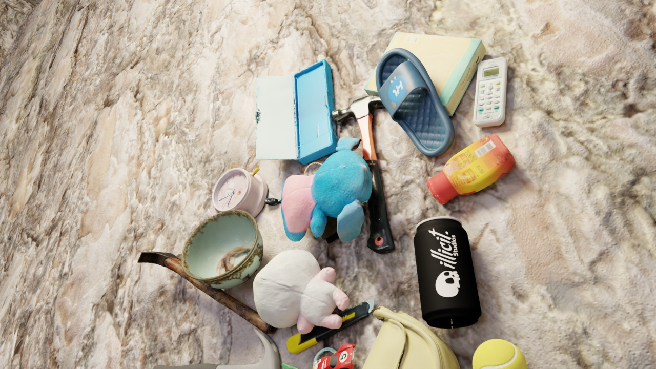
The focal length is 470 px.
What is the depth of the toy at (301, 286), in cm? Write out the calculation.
Opposite edges: (253, 297), (348, 297)
Physical span ≈ 15.9 cm
Span in the image = 348 - 253 = 95 px
Depth = focal length * physical span / span in the image = 470 * 15.9 / 95 = 78.7 cm
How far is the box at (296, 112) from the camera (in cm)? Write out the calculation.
Opposite edges: (307, 67), (307, 164)
Physical span ≈ 21.0 cm
Span in the image = 164 - 67 = 97 px
Depth = focal length * physical span / span in the image = 470 * 21.0 / 97 = 101.8 cm
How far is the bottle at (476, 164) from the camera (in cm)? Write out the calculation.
Opposite edges: (432, 195), (507, 147)
Physical span ≈ 14.1 cm
Span in the image = sqrt((507 - 432)^2 + (195 - 147)^2) = 89 px
Depth = focal length * physical span / span in the image = 470 * 14.1 / 89 = 74.5 cm
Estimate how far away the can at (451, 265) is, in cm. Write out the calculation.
Opposite edges: (437, 216), (454, 328)
Physical span ≈ 16.3 cm
Span in the image = sqrt((454 - 437)^2 + (328 - 216)^2) = 113 px
Depth = focal length * physical span / span in the image = 470 * 16.3 / 113 = 67.8 cm
